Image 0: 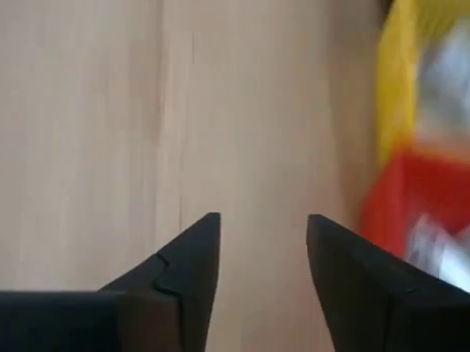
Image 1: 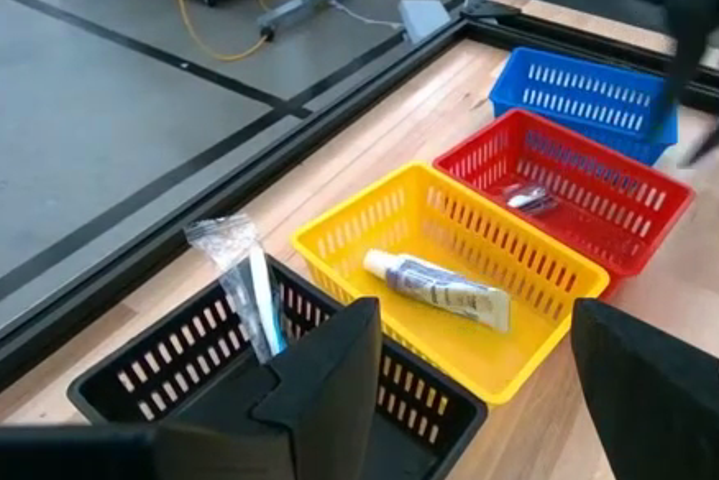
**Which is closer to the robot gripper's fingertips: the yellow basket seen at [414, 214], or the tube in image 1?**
tube

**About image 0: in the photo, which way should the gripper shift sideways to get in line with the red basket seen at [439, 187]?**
right

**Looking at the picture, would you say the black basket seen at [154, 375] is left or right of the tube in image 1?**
left

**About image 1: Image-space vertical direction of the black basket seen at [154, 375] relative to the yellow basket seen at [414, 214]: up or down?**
down

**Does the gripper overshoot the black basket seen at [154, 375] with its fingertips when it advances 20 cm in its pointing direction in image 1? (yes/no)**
yes

